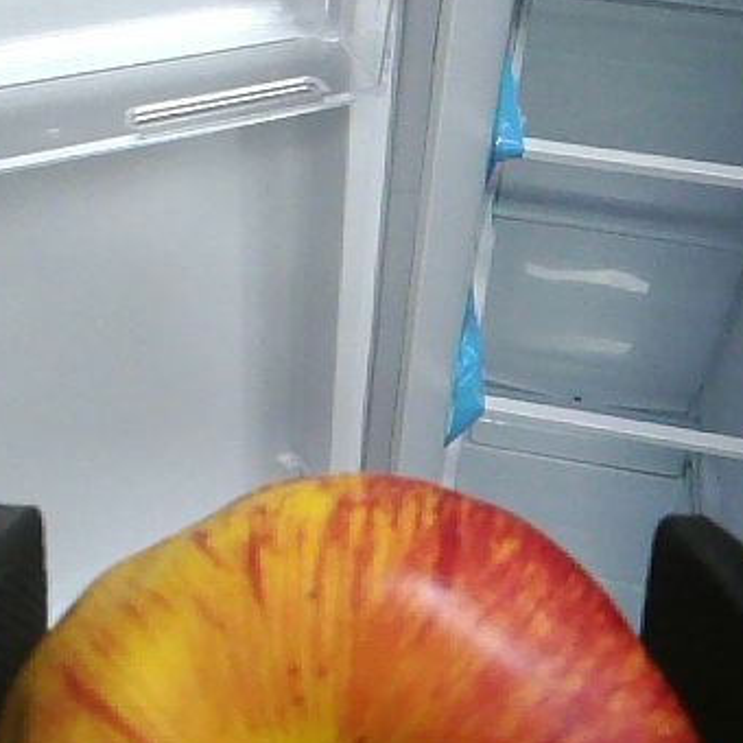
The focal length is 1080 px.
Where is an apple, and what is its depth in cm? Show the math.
Pixel: (359, 676)
Edges: (20, 677), (661, 677)
Span in the image = 661 - 20 = 641 px
Real span ≈ 5.7 cm
Distance = focal length * real span / span in the image = 1080 * 5.7 / 641 = 9.6 cm
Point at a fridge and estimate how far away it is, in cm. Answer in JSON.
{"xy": [86, 195], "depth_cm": 47.9}
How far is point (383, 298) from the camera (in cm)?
63.3
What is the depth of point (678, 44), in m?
1.021
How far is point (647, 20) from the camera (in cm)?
101.5
